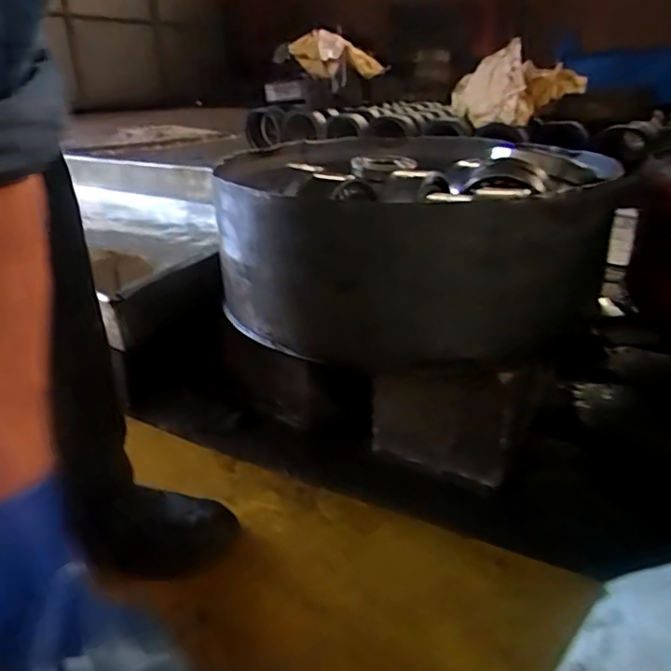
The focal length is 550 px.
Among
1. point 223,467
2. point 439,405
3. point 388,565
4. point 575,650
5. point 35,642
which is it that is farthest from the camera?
point 223,467

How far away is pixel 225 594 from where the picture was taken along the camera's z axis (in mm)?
577

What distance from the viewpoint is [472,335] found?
2.011 feet

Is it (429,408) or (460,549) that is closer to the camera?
(460,549)

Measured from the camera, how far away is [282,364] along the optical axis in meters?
0.83

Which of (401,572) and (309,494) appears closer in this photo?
(401,572)

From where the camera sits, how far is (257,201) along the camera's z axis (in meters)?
0.64

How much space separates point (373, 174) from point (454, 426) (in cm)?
52.3

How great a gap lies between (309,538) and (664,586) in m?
0.39

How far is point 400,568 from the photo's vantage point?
0.63 meters

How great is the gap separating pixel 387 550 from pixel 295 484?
161 mm

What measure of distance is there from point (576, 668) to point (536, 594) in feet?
0.53

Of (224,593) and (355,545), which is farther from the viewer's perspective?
(355,545)

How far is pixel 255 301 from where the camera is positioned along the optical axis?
70.9cm

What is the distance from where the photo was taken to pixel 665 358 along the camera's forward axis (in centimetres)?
94.3

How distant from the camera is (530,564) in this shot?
1.996 feet

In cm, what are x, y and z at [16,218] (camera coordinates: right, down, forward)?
(-16.4, -6.0, 28.3)

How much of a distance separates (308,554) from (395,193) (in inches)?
19.98

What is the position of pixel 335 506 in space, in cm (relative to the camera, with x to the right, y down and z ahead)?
(0.1, 22.4, 71.8)

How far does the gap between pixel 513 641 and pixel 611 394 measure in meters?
0.47

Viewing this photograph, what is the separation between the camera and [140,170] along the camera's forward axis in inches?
70.61

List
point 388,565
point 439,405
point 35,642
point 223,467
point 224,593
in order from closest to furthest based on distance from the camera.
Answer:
point 35,642 < point 224,593 < point 388,565 < point 439,405 < point 223,467

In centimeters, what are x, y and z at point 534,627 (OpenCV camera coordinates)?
(19.6, 28.8, 54.1)
